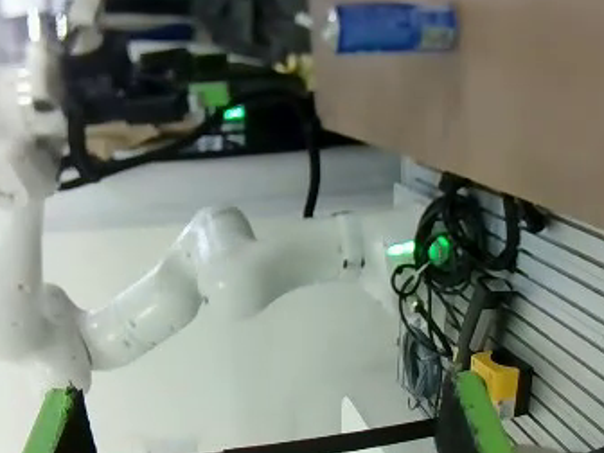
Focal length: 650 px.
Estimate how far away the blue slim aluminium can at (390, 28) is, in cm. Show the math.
Real span ≈ 5.0 cm
Edges: (390, 2), (390, 53)
Apparent span = 53 - 2 = 51 px
Distance from the camera = focal length * real span / apparent span = 650 * 5.0 / 51 = 63.7 cm
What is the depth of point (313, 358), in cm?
191.7
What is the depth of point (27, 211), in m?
0.76
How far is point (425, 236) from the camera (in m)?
0.93
